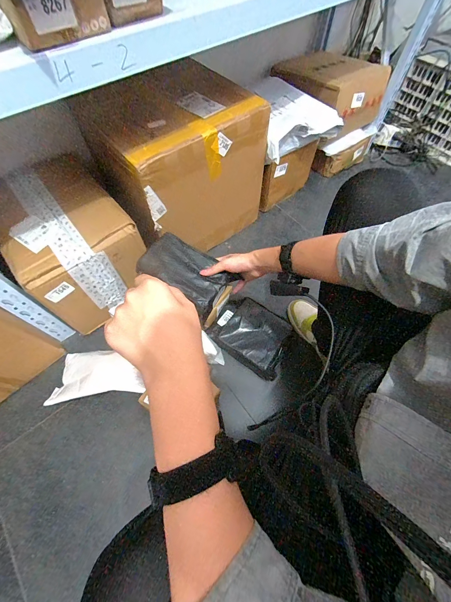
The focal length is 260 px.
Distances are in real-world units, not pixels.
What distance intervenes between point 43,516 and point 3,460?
183 mm

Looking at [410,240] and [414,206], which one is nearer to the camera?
[410,240]

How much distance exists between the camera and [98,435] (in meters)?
0.717

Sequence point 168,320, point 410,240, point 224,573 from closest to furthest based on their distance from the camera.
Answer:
1. point 224,573
2. point 168,320
3. point 410,240

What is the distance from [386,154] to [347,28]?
0.705m

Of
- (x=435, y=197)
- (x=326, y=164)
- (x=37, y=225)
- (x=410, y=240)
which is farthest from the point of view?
(x=435, y=197)

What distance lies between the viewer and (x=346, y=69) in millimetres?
1061

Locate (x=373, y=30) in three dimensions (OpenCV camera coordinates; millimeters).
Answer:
(801, -1460, 1429)

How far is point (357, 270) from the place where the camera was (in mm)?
375

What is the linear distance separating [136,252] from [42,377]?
1.646 feet

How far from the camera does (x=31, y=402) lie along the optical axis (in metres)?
0.777

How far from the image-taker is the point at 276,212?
1090 millimetres

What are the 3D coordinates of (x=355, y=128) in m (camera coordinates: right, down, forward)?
(0.571, -0.755, 1.160)

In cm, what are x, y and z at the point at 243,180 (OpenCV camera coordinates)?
(6.2, -41.0, 89.5)

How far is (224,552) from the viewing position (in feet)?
0.597

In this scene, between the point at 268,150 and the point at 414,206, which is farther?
the point at 414,206

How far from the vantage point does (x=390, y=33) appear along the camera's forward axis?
1433 millimetres

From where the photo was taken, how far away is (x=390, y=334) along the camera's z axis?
1.349ft

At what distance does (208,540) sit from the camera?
18.4 cm

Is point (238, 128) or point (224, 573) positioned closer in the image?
point (224, 573)

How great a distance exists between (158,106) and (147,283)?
716mm

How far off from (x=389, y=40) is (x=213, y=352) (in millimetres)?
2005

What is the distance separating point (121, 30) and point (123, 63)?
4.2 cm
